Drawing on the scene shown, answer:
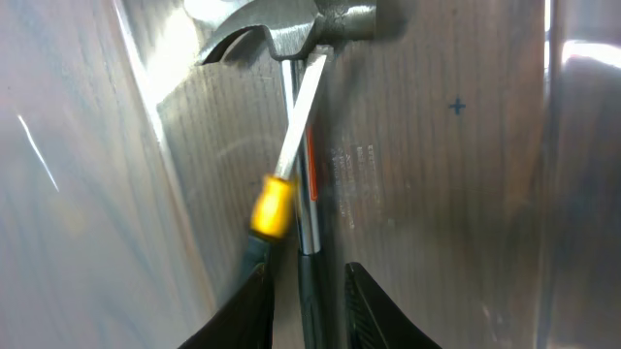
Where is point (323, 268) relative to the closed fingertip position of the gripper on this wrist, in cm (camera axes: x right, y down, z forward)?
(0.8, 1.0, 5.5)

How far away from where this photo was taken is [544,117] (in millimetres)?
117

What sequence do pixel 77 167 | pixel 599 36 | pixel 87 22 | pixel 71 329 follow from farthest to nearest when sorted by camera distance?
pixel 71 329
pixel 77 167
pixel 87 22
pixel 599 36

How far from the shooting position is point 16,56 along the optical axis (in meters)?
0.15

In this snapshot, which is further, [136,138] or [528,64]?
[136,138]

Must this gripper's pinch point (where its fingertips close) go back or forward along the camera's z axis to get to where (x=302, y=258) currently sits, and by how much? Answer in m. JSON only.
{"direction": "forward", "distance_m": 0.048}

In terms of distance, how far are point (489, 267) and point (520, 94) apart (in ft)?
0.25

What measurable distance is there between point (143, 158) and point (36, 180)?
0.237 feet

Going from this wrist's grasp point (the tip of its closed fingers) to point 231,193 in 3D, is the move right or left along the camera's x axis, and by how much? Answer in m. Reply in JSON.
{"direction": "left", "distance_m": 0.037}

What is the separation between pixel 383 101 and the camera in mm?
126

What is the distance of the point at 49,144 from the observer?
16.4 centimetres

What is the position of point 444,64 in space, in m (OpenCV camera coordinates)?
(0.051, -0.041, 0.117)

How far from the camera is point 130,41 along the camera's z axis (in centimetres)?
13.8

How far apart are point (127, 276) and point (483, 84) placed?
20.7 centimetres

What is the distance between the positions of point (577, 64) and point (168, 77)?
0.525 ft

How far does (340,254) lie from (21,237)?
0.19 m

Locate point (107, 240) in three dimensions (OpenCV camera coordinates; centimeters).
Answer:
(-11.4, 3.9, 17.8)

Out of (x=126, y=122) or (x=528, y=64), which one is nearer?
(x=528, y=64)

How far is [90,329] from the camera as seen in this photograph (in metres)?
0.20

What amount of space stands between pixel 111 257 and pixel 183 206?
0.06m

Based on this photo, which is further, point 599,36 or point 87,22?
point 87,22

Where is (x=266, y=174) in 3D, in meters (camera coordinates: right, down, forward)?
(-0.019, 0.001, 0.146)

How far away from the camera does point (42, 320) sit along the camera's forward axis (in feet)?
0.69

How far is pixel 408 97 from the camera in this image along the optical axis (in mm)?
123

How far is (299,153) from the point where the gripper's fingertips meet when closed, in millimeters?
55

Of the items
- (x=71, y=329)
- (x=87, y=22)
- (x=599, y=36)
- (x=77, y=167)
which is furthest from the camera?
(x=71, y=329)

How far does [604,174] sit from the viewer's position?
0.12m
